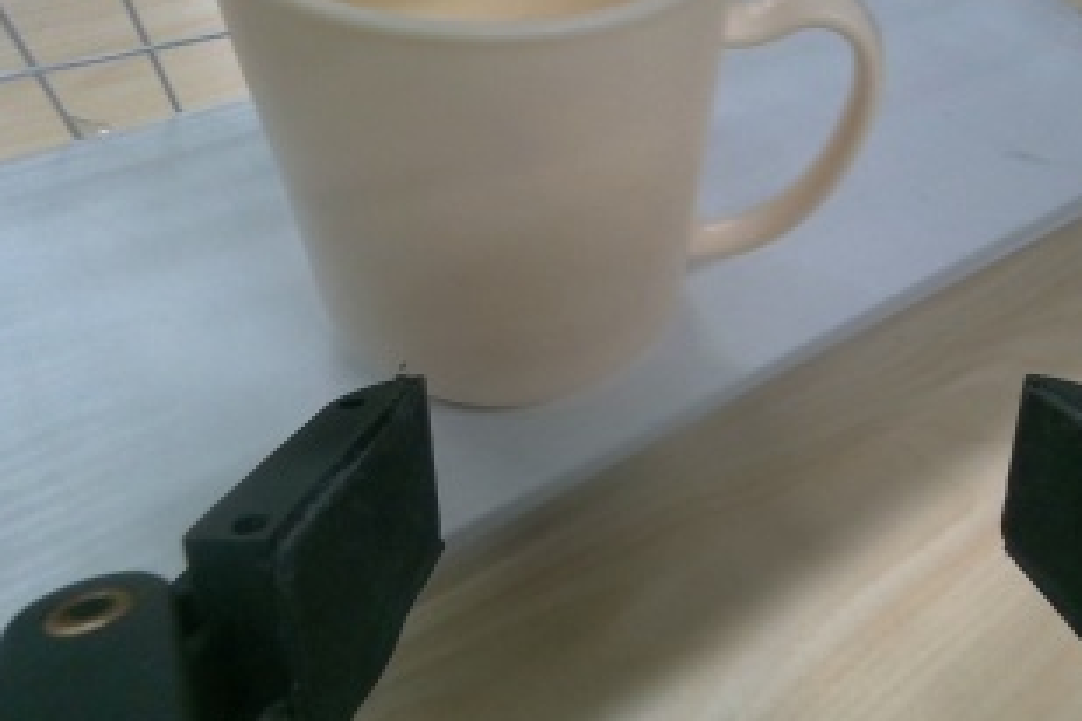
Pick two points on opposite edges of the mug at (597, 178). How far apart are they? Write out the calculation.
Actual size ≈ 11.0 cm
Edge pixels: (285, 178), (838, 178)
Size in the image = 838 - 285 = 553 px
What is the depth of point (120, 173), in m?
0.198
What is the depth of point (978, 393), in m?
0.206
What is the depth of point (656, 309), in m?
0.171
